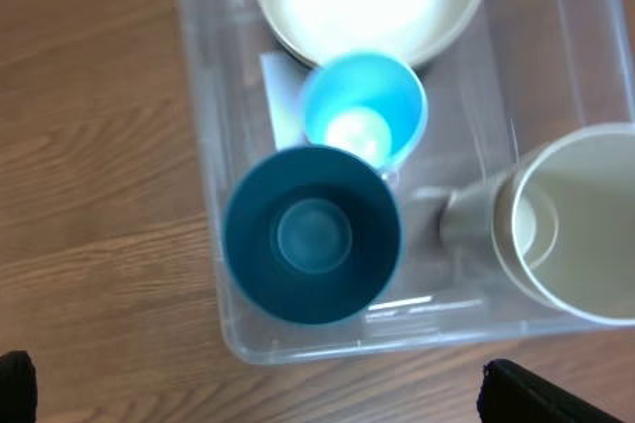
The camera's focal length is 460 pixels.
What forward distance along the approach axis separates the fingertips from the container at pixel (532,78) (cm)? 34.7
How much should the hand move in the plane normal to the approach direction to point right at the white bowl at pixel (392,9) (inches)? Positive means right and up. (+4.4, +2.4)
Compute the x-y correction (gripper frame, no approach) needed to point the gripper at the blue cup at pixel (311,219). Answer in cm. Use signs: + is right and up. (+3.2, -6.1)
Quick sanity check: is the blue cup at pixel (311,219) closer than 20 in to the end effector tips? Yes.
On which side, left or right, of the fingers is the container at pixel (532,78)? right
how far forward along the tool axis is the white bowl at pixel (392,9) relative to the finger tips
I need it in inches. 14.0
